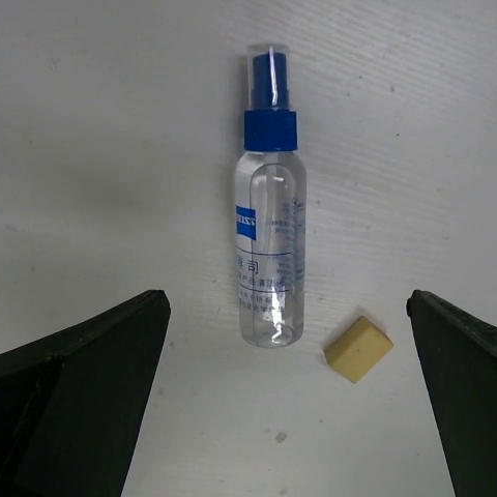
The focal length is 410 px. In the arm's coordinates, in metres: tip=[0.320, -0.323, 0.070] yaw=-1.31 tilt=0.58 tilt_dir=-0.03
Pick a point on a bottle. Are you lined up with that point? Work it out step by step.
Bottle: pixel (270, 249)
Going straight down, the gripper lands at: (277, 267)
Error right in the picture ≈ -0.003 m
Error up in the picture ≈ 0.008 m
Picture right, in the arm's axes = (cos(yaw), sin(yaw)) = (cos(-1.31), sin(-1.31)) = (0.258, -0.966)
Picture up, in the arm's axes = (-sin(yaw), cos(yaw)) = (0.966, 0.258)
Move = error right × picture right + error up × picture up = -0.003 × (0.258, -0.966) + 0.008 × (0.966, 0.258) = (0.007, 0.005) m
Target = tip + move = (0.320, -0.323) + (0.007, 0.005) = (0.327, -0.318) m
Distance to move = √(0.007² + 0.005²) = 0.009 m
Lined up (within 0.02 m)? 0.009 < 0.02, so yes
